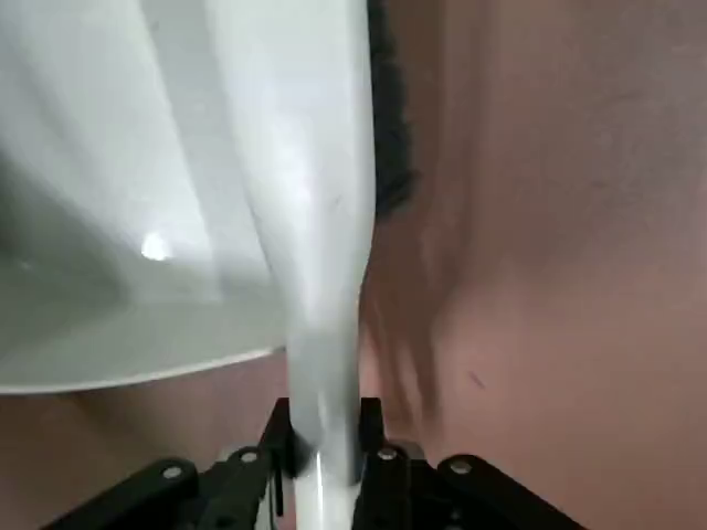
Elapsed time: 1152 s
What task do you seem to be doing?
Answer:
Sweeping with a brush and dustpan, it seems.
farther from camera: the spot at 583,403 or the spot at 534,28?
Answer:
the spot at 583,403
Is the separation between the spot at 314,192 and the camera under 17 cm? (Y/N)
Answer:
Y
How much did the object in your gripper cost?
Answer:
I can't tell its price from the photo.
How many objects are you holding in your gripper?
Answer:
You are holding one object.
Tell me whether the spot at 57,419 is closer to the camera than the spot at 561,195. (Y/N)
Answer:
N
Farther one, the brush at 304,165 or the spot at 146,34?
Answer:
the spot at 146,34
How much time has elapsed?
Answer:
The elapsed time is 1152 s.
